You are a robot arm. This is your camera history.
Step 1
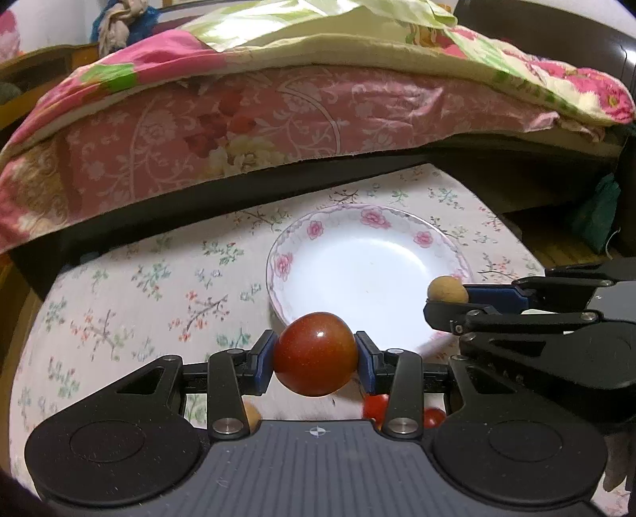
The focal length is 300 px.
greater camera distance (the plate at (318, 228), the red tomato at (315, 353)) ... The plate.
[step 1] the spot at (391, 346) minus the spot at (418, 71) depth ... -10.5 cm.
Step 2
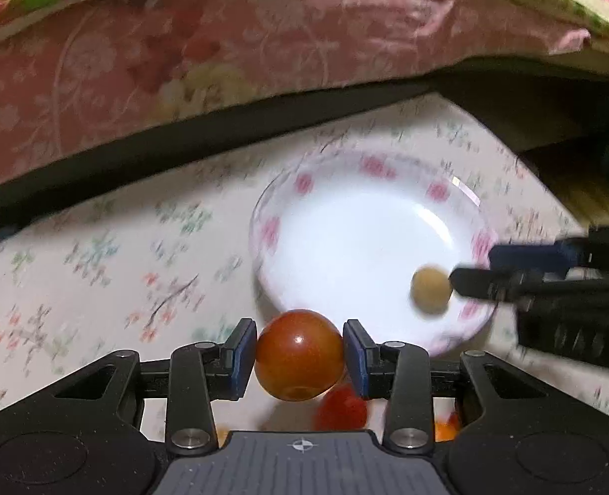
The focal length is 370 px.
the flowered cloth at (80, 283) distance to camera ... 24.5 cm.
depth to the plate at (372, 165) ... 30.8 cm.
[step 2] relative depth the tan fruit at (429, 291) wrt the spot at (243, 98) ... -6.8 cm.
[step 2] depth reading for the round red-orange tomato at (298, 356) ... 12.5 cm.
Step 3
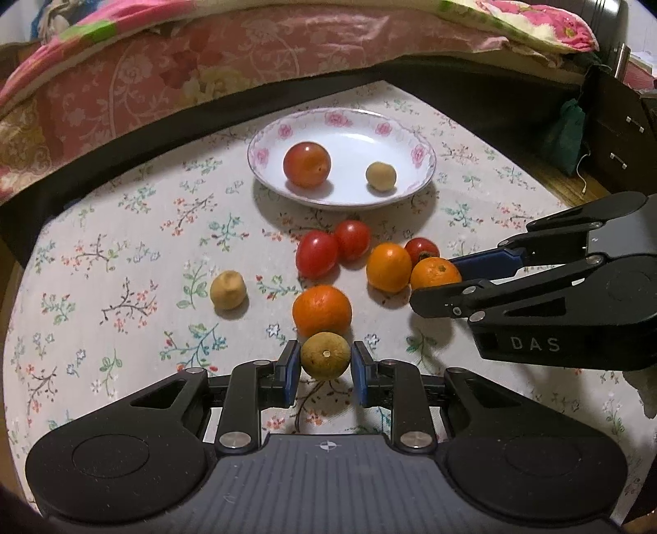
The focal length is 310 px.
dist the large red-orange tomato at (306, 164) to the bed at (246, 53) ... 20.4 cm.
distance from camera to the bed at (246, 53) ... 29.9 cm.
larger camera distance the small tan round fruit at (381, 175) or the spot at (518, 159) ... The spot at (518, 159).
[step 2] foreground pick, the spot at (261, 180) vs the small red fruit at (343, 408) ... The small red fruit at (343, 408).
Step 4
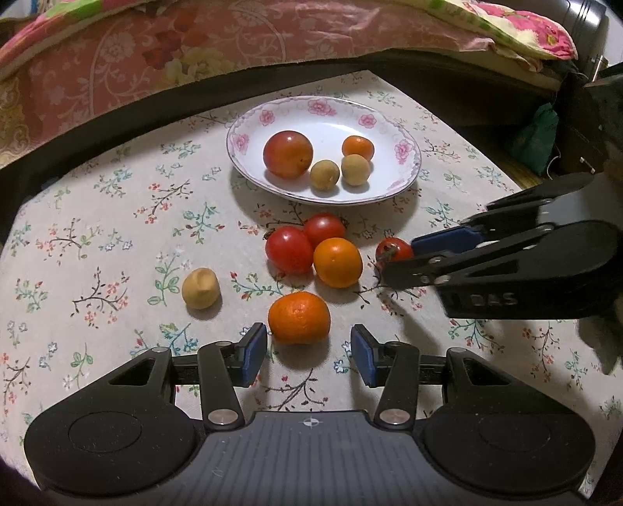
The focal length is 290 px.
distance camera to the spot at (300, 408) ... 15.7 cm.
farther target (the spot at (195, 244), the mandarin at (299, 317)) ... The spot at (195, 244).
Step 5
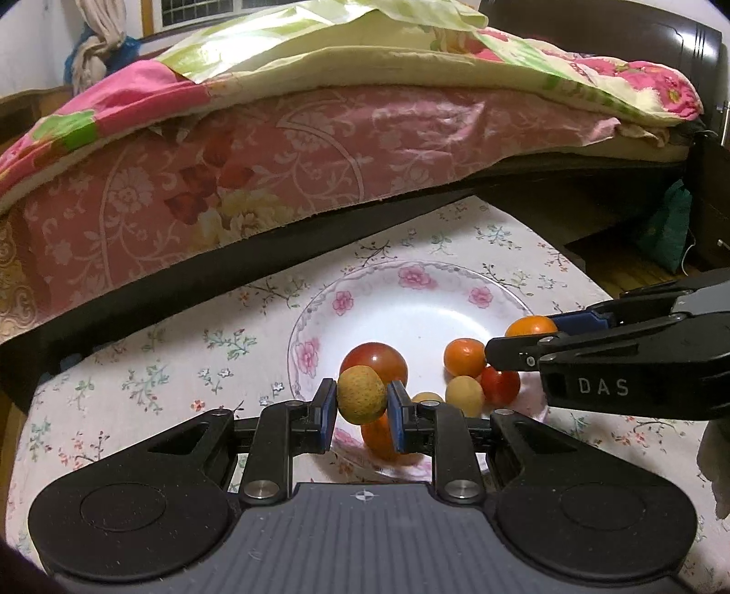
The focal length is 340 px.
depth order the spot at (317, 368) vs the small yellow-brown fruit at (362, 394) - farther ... The spot at (317, 368).
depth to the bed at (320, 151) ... 28.4 cm.
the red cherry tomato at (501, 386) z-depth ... 20.4 cm.
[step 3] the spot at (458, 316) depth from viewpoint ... 15.1 cm.
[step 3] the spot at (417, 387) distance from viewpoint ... 8.7 cm.
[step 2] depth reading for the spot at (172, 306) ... 24.3 cm.
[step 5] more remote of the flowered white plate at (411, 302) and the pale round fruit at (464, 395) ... The flowered white plate.
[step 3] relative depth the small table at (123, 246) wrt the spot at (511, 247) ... 8.1 cm.
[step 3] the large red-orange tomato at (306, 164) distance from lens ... 25.4 cm.
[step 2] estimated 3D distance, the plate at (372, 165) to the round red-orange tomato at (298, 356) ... 22.1 cm.
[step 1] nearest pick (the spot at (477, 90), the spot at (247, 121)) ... The spot at (247, 121).
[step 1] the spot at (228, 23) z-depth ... 25.3 cm.
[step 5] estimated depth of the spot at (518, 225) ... 38.3 cm.
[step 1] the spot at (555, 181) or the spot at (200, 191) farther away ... The spot at (555, 181).
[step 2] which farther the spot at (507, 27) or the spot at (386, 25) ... The spot at (507, 27).
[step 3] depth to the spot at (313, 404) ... 17.3 cm.
